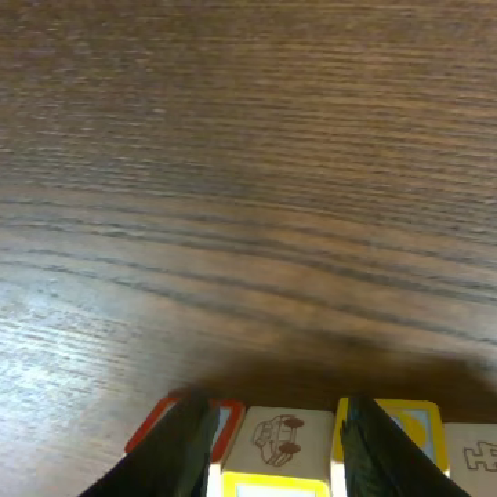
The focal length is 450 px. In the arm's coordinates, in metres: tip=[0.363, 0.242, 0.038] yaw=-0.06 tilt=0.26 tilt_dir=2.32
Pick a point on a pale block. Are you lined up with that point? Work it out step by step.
Pale block: at (414, 414)
Where the gripper would land: (304, 322)
Error right in the image ≈ 0.033 m
Error up in the image ≈ -0.020 m
Image right, in the arm's axes = (cos(yaw), sin(yaw)) = (cos(-0.06), sin(-0.06)) = (0.998, -0.060)
Image up, in the arm's axes = (-sin(yaw), cos(yaw)) = (0.060, 0.998)
Move = error right × image right + error up × image up = 0.033 × (0.998, -0.060) + (-0.020) × (0.060, 0.998) = (0.032, -0.022) m
Target = tip + move = (0.363, 0.242) + (0.032, -0.022) = (0.395, 0.220) m
Length of the move = √(0.032² + (-0.022)²) = 0.039 m
Lined up (within 0.02 m)? 0.039 ≥ 0.02, so no
